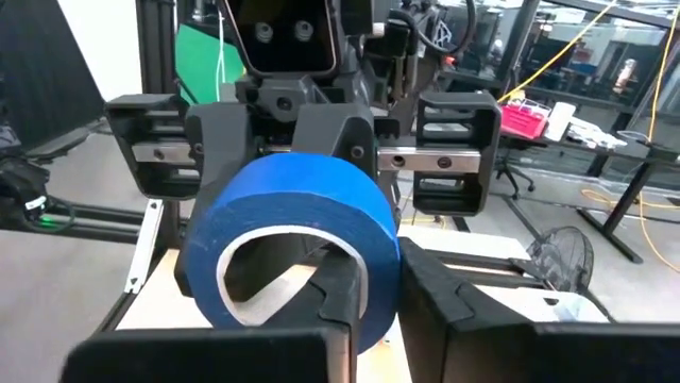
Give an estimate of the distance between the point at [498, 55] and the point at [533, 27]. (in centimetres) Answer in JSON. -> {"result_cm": 35.8}
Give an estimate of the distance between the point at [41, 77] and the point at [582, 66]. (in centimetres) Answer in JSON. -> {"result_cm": 453.0}
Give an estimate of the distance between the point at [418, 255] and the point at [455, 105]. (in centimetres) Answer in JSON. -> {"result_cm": 8.2}
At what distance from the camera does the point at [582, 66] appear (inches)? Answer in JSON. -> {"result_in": 132.4}
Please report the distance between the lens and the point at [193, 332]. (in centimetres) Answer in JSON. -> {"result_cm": 3.6}
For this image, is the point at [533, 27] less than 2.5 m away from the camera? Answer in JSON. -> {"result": false}
